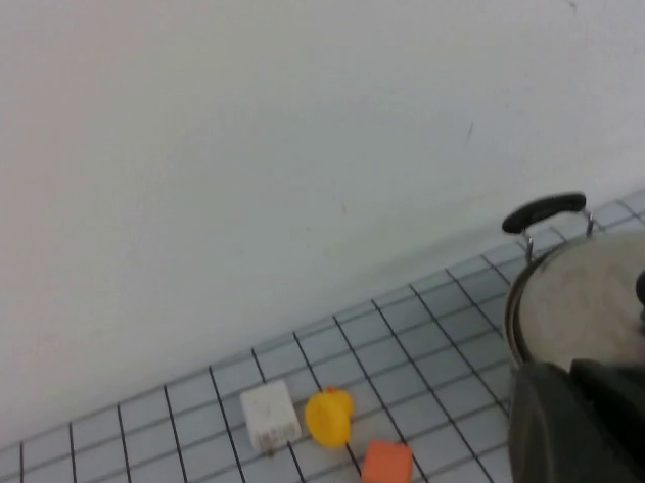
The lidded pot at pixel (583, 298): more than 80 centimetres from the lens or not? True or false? false
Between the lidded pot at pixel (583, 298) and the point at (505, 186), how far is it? Approximately 24.5 centimetres.
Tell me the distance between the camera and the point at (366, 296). Approximately 70.2 centimetres.
